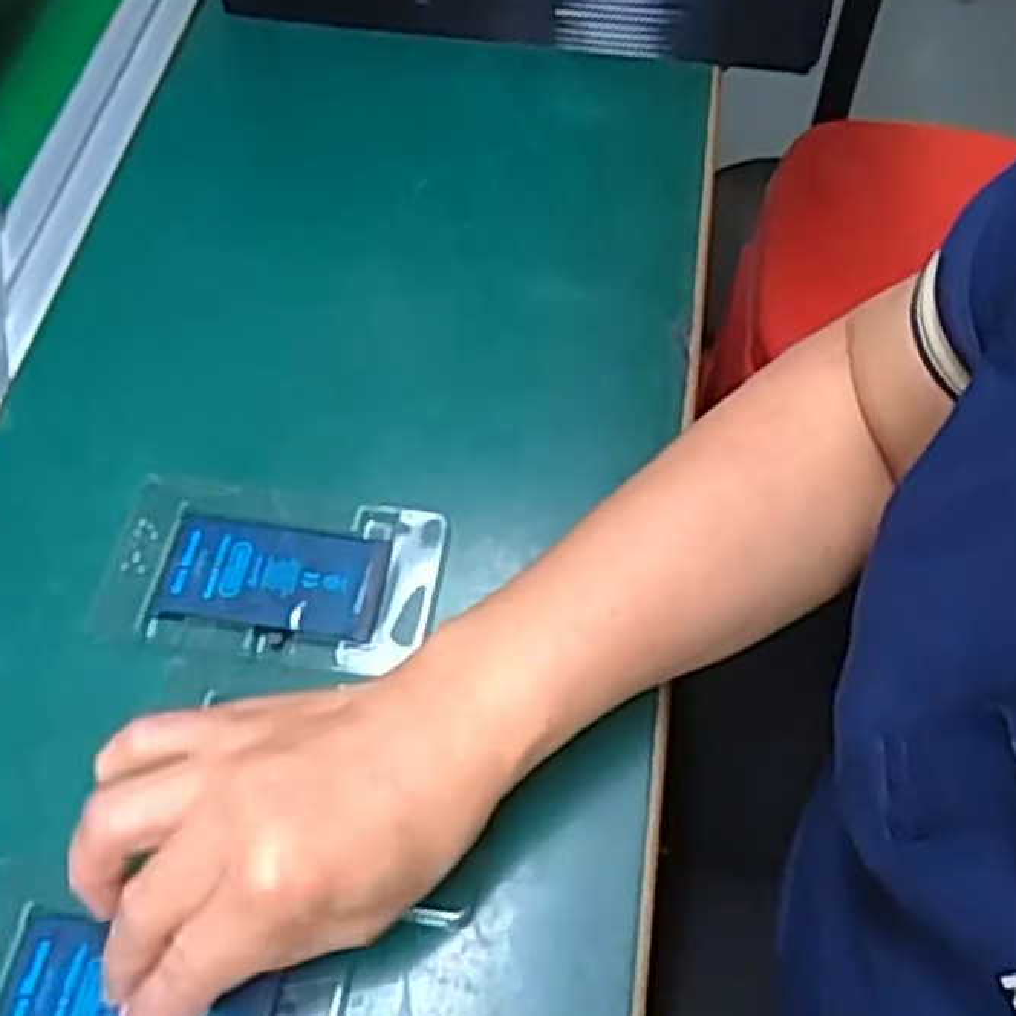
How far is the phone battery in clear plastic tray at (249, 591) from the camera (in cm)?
47.2
